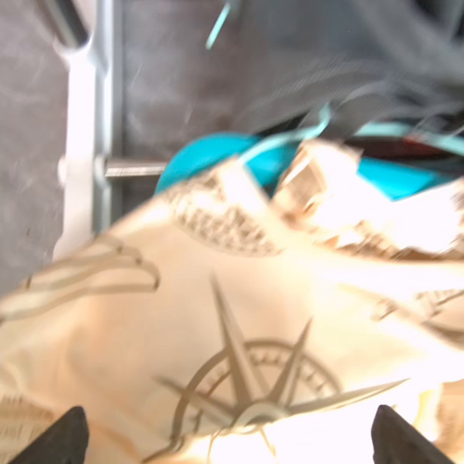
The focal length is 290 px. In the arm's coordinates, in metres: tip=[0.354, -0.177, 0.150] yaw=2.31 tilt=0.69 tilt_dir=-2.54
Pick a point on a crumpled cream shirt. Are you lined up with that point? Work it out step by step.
Crumpled cream shirt: at (186, 325)
Spot straight below the gripper: (226, 403)
Offset right in the picture ≈ -0.017 m
Offset up in the picture ≈ 0.029 m
Picture right, in the arm's axes = (cos(yaw), sin(yaw)) = (cos(2.31), sin(2.31)) = (-0.674, 0.739)
Picture up, in the arm's axes = (-sin(yaw), cos(yaw)) = (-0.739, -0.674)
Move = offset right * picture right + offset up * picture up = -0.017 * (-0.674, 0.739) + 0.029 * (-0.739, -0.674) = (-0.010, -0.032) m
New position = tip + move = (0.354, -0.177) + (-0.010, -0.032) = (0.344, -0.209) m
Length of the move = sqrt((-0.010)^2 + (-0.032)^2) = 0.034 m
Lined up (within 0.02 m)? 0.034 >= 0.02, so no
